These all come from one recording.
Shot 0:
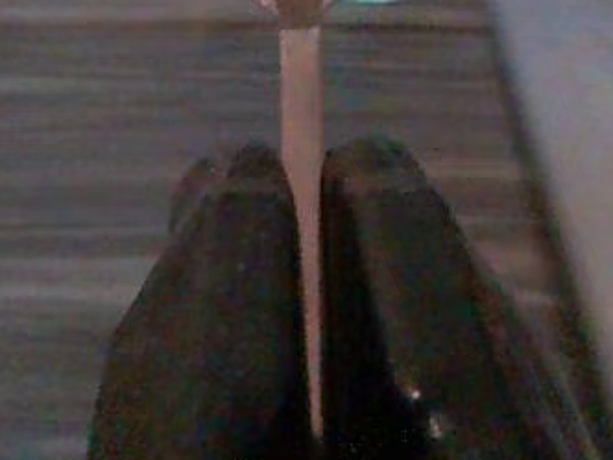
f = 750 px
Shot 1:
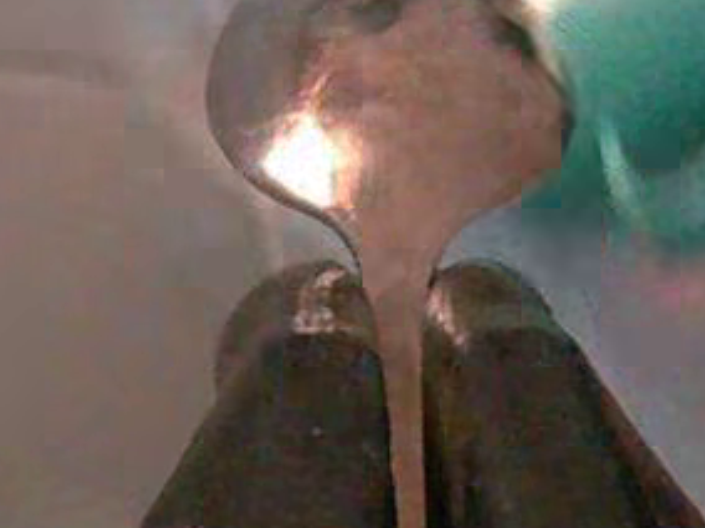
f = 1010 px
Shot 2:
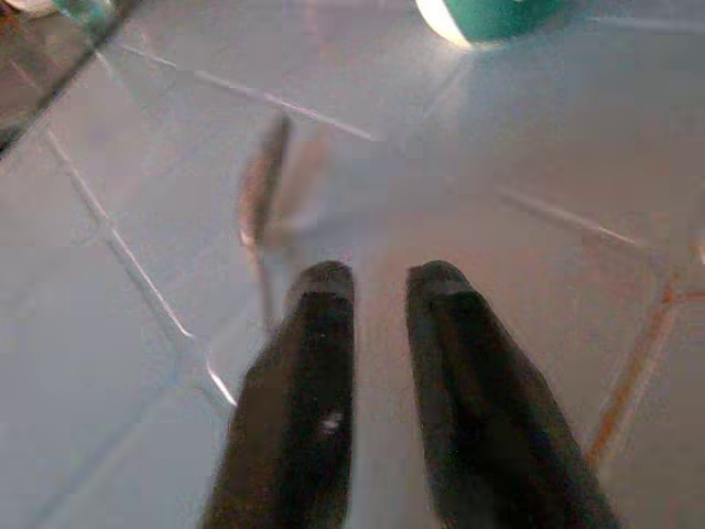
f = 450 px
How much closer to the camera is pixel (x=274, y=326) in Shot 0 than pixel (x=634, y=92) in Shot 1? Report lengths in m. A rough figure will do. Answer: 0.12
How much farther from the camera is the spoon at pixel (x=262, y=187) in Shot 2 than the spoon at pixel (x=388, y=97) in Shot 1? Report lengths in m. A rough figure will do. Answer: 0.07
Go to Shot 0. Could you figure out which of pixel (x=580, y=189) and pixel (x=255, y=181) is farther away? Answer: pixel (x=580, y=189)
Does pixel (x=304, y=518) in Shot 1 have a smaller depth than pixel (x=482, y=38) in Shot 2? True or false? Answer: True
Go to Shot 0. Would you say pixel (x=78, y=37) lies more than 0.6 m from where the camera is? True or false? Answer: False
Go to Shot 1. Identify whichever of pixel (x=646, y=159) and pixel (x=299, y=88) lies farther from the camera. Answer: pixel (x=646, y=159)
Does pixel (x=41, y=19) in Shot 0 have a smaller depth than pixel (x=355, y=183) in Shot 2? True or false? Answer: False
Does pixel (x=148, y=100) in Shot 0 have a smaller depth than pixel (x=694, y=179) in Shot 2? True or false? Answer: False
